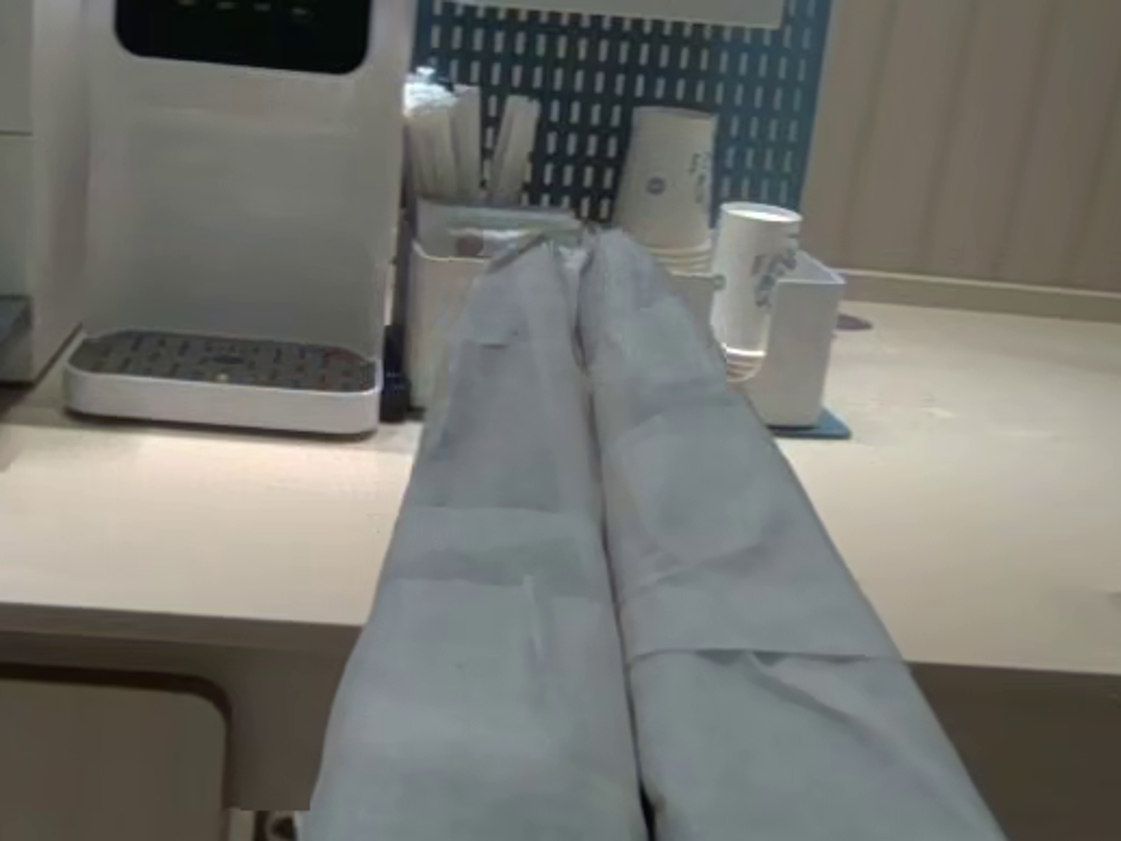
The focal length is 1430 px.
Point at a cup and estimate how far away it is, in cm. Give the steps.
Pixel: (762, 230)
Opposite edges: (742, 351), (762, 205)
Apparent size = sqrt((762 - 742)^2 + (351 - 205)^2) = 147 px
Physical size: about 9.4 cm
Distance = focal length * physical size / apparent size = 1430 * 9.4 / 147 = 91.4 cm
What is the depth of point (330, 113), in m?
0.870
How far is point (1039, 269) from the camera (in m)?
1.343
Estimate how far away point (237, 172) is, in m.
0.888
